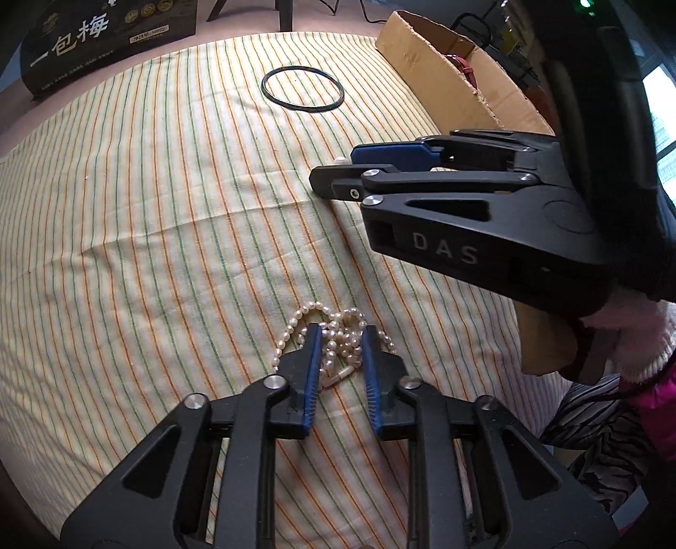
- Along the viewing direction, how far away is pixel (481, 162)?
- Depth: 4.3 in.
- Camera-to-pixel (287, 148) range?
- It's about 6.0 in away.
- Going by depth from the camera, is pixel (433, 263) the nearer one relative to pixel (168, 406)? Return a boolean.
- true
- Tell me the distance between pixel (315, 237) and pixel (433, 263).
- Somewhere around 3.2 in.
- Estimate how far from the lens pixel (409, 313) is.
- The camera is 5.7 in from pixel (409, 313).
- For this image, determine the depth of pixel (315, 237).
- Estimated at 5.5 in.
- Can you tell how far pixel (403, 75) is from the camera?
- About 8.7 in from the camera.
